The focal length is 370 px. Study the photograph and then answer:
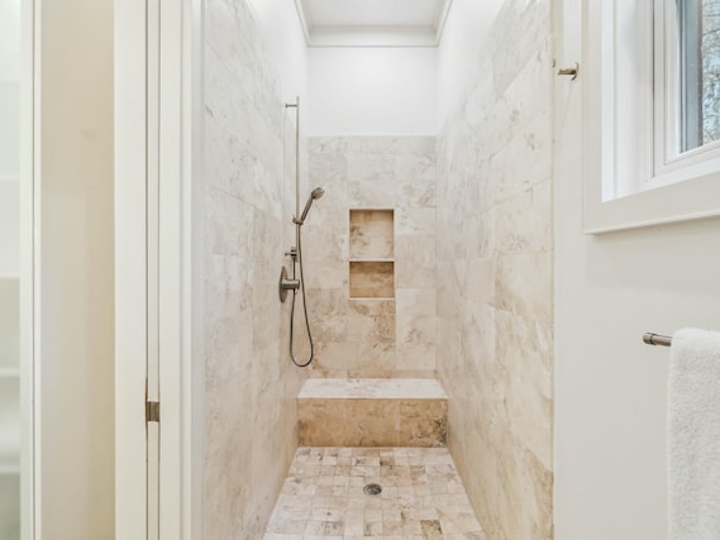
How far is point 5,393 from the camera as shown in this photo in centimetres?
111

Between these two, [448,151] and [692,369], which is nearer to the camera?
[692,369]

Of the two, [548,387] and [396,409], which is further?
[396,409]

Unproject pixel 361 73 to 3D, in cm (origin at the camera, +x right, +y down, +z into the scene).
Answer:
(2, -162, 304)

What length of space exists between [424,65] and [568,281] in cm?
270

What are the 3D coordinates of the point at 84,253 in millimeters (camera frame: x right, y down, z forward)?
(-856, -51, 1176)

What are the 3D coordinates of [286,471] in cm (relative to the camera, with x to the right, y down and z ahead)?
(-42, 117, 216)

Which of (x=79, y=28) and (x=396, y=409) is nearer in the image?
(x=79, y=28)

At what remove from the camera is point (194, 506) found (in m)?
1.01

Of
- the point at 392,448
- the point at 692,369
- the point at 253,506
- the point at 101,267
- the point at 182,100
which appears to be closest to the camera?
the point at 692,369

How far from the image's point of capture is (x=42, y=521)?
1055mm

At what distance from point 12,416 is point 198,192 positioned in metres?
0.85

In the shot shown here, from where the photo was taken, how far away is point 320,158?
119 inches

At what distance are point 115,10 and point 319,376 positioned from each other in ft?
8.24

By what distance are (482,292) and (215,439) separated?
1.22 meters

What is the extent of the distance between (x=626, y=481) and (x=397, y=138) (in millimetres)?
2730

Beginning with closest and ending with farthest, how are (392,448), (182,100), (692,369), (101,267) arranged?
(692,369), (182,100), (101,267), (392,448)

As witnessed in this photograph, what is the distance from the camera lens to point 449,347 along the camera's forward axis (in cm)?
246

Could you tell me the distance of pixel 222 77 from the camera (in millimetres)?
1226

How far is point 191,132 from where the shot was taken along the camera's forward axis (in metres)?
1.01

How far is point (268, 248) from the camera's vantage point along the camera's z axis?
6.12ft

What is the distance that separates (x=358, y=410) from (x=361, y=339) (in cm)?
60

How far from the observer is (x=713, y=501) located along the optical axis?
1.49 feet
